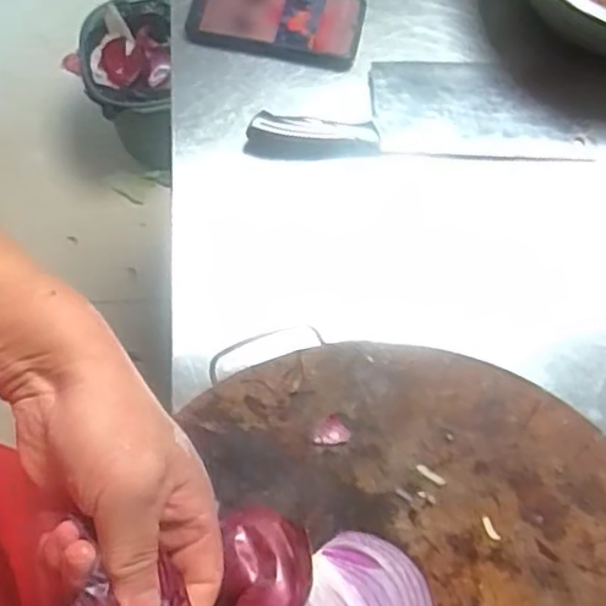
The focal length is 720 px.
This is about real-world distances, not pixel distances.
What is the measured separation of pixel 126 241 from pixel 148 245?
5.2cm

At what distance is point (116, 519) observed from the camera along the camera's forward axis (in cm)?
31.5

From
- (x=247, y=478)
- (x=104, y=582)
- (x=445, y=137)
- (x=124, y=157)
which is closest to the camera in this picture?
(x=104, y=582)

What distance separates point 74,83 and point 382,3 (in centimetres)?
111.1

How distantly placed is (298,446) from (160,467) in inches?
7.85

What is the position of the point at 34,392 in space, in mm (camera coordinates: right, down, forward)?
(-129, 43, 337)

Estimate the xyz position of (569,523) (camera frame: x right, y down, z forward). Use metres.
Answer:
(0.179, 0.149, 0.502)

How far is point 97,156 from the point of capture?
1.567m

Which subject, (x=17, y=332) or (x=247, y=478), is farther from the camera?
(x=247, y=478)

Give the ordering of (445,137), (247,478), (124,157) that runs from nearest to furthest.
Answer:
1. (247,478)
2. (445,137)
3. (124,157)

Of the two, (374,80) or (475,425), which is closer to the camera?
(475,425)

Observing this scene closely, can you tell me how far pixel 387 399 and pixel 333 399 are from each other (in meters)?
0.039

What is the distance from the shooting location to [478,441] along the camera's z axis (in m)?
0.515

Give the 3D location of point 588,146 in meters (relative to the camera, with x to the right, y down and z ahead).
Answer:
(0.263, -0.145, 0.687)

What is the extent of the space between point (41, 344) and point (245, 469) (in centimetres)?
21.3

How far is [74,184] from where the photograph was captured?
5.159 ft

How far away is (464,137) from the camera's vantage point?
680 millimetres

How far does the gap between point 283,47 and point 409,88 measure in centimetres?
12.9

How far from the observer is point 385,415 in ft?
1.708

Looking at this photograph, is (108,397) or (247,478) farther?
(247,478)

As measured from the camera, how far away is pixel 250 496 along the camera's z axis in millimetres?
500

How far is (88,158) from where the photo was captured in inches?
62.38

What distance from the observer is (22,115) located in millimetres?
1625
